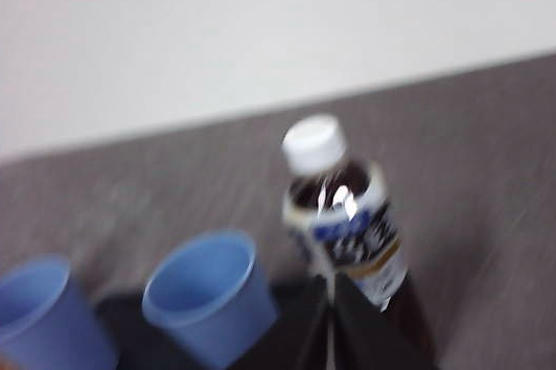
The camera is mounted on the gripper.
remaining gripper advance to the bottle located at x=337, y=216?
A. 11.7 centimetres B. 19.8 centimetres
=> A.
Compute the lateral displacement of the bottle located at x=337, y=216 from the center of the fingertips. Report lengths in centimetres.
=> right 0.4 centimetres
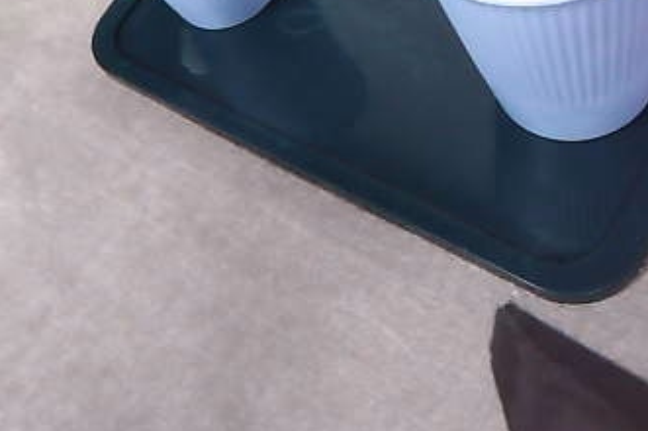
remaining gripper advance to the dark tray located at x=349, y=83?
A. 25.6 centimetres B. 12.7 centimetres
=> A.
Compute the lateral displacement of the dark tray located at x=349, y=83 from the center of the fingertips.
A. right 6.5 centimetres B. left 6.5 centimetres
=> A.
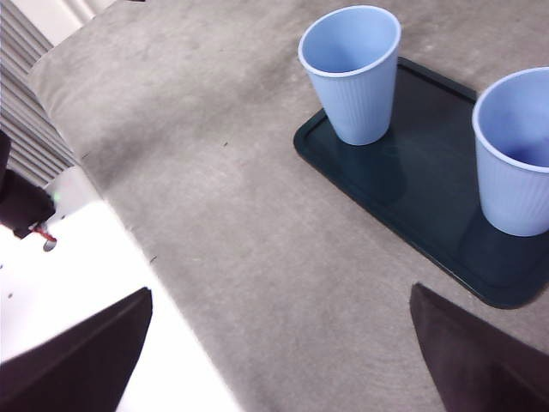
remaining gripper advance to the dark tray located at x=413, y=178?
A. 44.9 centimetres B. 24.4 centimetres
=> B.
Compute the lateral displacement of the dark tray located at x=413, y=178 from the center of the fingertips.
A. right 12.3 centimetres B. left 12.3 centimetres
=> A.
